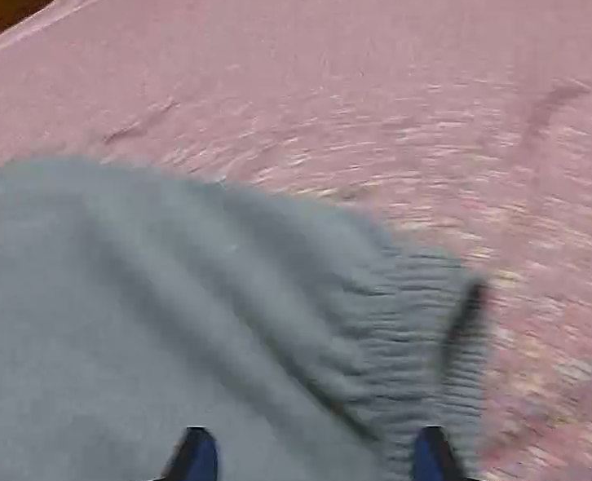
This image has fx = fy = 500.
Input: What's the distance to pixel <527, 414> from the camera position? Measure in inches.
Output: 6.6 in.
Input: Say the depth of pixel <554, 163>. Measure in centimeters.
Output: 28.6 cm.
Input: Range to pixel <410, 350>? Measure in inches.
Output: 6.0 in.
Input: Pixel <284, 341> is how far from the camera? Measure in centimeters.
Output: 16.9 cm.
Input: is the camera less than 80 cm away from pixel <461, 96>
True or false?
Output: True.
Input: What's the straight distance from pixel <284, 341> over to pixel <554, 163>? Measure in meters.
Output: 0.221 m.
